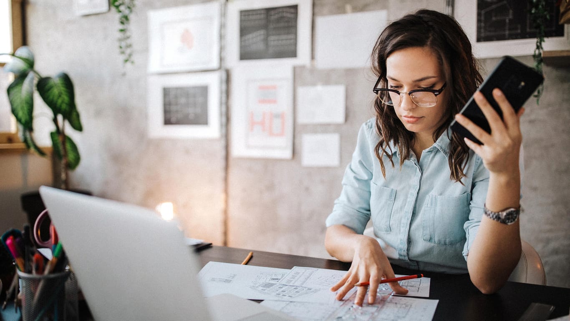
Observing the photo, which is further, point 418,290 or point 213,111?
point 213,111

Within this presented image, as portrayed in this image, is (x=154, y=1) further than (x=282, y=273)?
Yes

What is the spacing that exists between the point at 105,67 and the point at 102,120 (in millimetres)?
408

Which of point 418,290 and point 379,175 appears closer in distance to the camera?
point 418,290

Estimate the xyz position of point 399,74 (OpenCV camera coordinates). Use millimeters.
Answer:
(319, -239, 1108)

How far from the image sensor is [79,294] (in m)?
0.93

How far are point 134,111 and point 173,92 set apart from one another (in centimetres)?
38

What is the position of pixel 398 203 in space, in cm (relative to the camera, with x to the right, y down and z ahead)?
(36, 14, 126)

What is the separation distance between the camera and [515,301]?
2.75ft

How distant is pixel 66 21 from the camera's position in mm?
3178

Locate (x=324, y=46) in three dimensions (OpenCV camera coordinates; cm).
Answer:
(23, -67, 235)

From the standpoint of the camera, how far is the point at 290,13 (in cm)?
242

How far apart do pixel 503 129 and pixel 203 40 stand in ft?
7.43

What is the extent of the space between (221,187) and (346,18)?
1329 mm

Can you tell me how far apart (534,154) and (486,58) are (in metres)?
0.53

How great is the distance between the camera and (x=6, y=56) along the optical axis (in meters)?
3.13

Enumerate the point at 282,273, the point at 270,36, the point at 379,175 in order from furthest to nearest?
the point at 270,36
the point at 379,175
the point at 282,273

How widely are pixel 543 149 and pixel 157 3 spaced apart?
101 inches

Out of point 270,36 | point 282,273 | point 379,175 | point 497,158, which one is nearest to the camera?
point 497,158

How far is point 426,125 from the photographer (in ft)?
3.77

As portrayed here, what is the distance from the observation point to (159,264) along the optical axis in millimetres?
494

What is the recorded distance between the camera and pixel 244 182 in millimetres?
2633

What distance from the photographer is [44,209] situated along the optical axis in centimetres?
293
